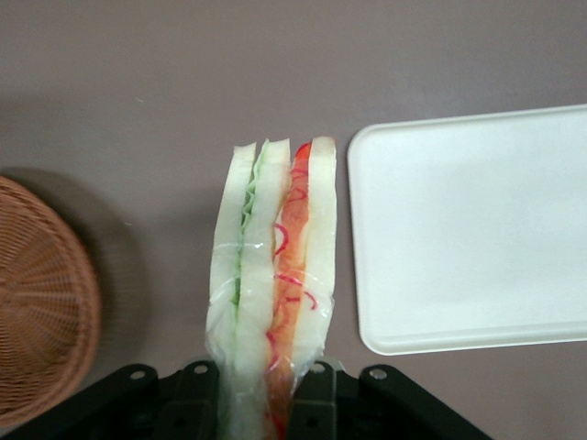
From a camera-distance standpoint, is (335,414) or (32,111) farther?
(32,111)

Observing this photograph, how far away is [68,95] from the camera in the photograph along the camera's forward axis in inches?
15.50

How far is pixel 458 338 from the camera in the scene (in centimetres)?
42.1

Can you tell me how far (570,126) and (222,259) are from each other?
1.386 ft

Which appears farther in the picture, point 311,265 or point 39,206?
point 39,206

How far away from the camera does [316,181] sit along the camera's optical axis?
16.4cm

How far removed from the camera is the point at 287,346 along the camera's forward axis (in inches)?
4.85

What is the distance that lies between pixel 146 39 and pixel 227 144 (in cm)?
14.1

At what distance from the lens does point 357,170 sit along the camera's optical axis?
39.3 cm

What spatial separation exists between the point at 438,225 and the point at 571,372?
247 millimetres

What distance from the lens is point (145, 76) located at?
0.388 m

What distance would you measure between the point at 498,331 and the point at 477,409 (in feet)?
0.345

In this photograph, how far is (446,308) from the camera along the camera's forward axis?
0.416 meters

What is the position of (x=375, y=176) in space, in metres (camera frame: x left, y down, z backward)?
(-0.088, -0.054, -0.394)

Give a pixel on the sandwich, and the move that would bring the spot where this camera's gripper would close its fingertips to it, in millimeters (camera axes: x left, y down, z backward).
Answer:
(271, 284), offset (-3, -30, 30)

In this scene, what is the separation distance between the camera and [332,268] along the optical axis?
5.66 inches

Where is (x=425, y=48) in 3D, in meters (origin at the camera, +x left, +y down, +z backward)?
(-0.137, -0.187, -0.375)

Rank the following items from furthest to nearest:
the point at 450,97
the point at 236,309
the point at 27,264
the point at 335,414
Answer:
1. the point at 27,264
2. the point at 450,97
3. the point at 236,309
4. the point at 335,414
